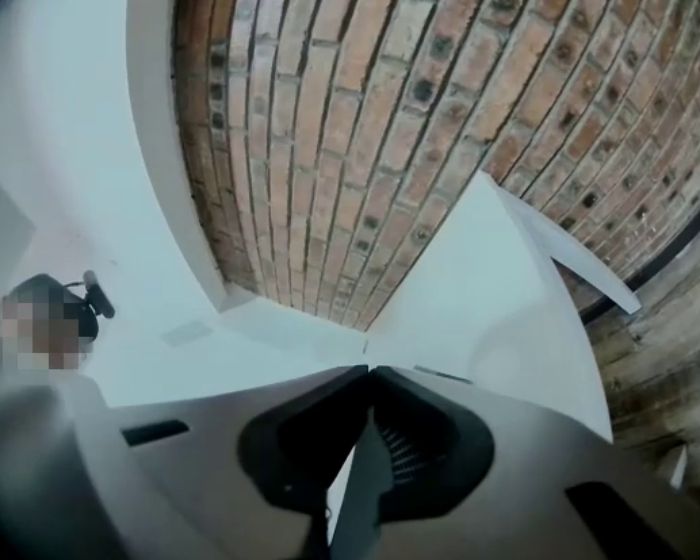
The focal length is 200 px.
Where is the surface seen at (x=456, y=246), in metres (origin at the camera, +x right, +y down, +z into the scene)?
(0.186, -0.058, 0.324)

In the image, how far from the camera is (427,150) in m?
0.311

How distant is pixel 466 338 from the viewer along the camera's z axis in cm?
22.4

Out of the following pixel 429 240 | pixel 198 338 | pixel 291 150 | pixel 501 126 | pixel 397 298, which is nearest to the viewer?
pixel 501 126

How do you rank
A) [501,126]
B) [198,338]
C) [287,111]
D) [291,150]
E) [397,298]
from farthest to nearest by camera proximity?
[198,338]
[397,298]
[291,150]
[287,111]
[501,126]

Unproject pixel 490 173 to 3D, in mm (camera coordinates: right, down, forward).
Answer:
(257, -198, 298)

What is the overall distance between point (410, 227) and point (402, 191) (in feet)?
0.305

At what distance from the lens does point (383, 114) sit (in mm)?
287

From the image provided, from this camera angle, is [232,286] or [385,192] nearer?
[385,192]

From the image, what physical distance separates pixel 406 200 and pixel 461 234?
14.1cm

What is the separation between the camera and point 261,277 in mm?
831

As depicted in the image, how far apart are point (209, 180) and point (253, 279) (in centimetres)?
45.3

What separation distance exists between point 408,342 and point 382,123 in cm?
43.0

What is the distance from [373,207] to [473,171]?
0.730 ft

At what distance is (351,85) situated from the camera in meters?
0.264

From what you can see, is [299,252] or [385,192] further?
[299,252]

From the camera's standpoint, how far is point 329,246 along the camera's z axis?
57.6cm

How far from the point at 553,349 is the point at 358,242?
0.473 metres

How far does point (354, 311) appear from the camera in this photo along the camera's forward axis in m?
0.820

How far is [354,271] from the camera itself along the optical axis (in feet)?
2.059

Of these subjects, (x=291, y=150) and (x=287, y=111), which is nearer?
(x=287, y=111)

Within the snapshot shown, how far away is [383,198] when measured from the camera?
0.413 metres

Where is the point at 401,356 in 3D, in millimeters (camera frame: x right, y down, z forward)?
(110, 169, 425)
